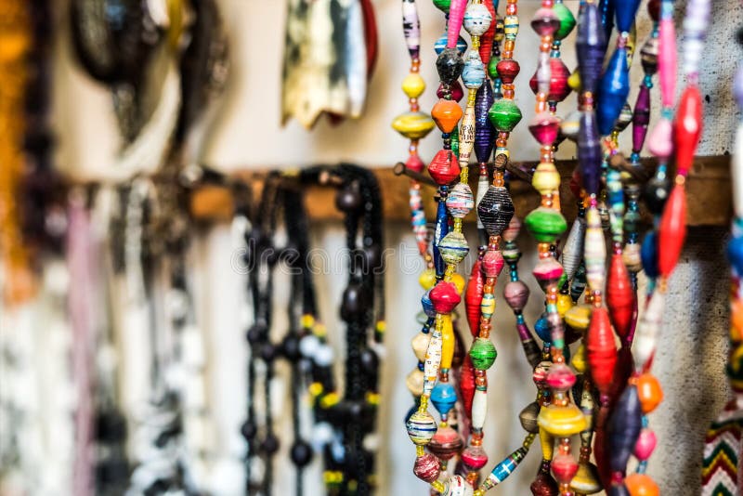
Do you know how wide the blue bead at column 613, row 91 is?
Looks like 0.9 centimetres.
how wide would u say the red bead at column 671, row 230 is
About 0.8 centimetres across.
In this picture, how far from the camera is the yellow bead at column 413, row 124?
I'd say 32.3 centimetres.
